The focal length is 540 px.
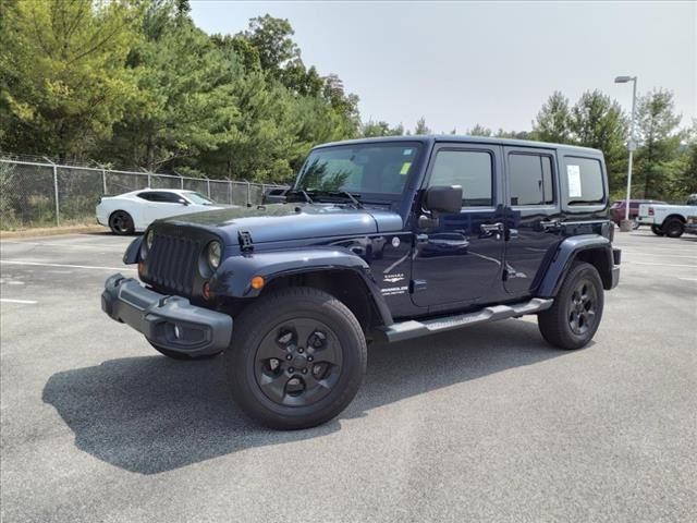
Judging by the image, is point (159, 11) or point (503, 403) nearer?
point (503, 403)

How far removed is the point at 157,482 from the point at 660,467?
267 cm

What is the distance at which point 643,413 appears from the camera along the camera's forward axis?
3676 mm

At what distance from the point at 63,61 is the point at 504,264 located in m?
16.1

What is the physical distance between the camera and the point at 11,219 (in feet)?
49.1

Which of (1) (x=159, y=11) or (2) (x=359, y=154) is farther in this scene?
(1) (x=159, y=11)

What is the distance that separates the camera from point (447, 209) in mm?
3750

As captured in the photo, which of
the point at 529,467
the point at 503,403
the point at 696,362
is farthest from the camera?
the point at 696,362

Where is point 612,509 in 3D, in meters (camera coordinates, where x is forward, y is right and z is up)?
(2.54, 1.24, -1.16)

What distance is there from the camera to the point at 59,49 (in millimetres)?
15992

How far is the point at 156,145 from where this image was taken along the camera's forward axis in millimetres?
23141

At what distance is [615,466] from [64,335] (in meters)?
4.90

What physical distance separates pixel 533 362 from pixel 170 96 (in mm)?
19987

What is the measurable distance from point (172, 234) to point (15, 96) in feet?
52.3

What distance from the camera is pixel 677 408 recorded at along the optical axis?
3781mm

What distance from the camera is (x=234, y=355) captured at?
3148mm

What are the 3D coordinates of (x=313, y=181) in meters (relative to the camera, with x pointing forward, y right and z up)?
(4.76, -0.31, 0.70)

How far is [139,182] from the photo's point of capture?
64.8 ft

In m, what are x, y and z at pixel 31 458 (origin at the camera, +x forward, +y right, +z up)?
(3.01, -1.76, -1.09)

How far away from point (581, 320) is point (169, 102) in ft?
65.0

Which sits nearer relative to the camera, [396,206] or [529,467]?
[529,467]

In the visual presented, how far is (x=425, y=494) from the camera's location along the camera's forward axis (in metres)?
2.66

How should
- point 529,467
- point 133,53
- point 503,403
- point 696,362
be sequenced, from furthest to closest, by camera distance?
point 133,53, point 696,362, point 503,403, point 529,467
